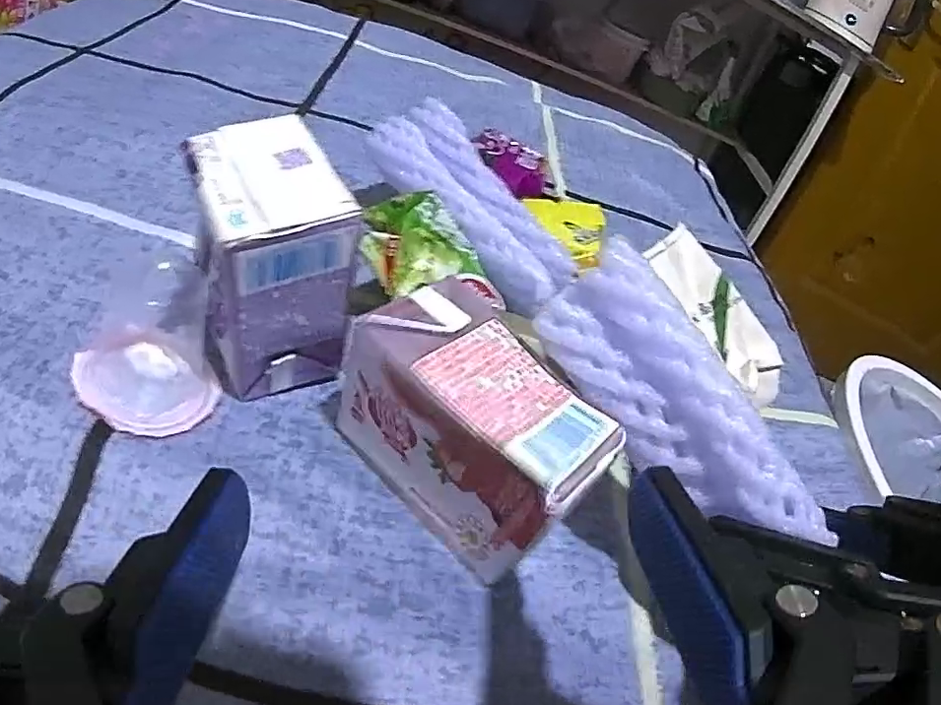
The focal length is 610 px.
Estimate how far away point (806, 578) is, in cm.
11.8
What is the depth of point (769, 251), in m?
1.180
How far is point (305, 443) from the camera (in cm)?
17.8
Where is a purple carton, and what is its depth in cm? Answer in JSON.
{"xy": [277, 238], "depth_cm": 14.2}
